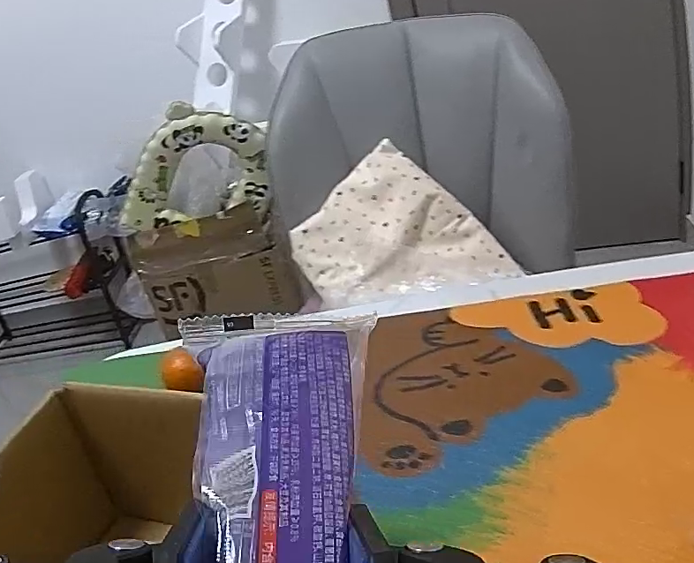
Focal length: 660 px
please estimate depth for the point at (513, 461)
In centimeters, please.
It's about 36.3 cm away.

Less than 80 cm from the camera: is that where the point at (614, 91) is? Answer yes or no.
no

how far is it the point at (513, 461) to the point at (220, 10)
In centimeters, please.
Just about 162.5 cm.

